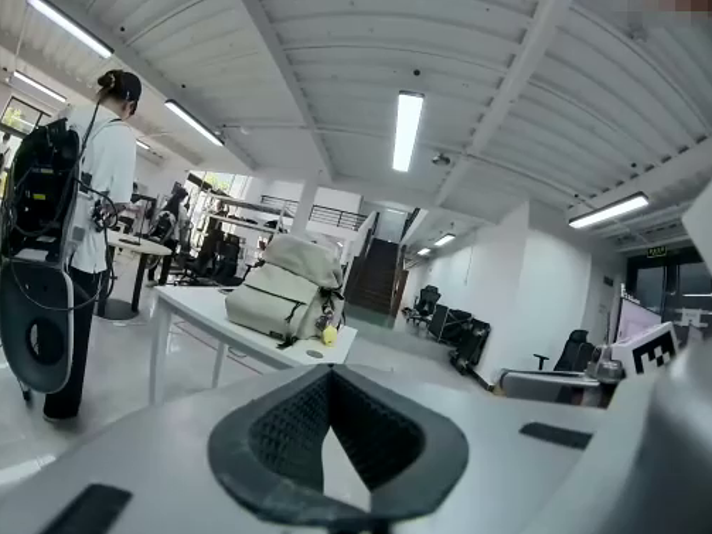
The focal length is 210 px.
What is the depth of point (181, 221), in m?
2.824
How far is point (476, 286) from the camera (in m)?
3.727
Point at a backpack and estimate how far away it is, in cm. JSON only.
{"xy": [289, 298], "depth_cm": 69.9}
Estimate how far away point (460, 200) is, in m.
3.502
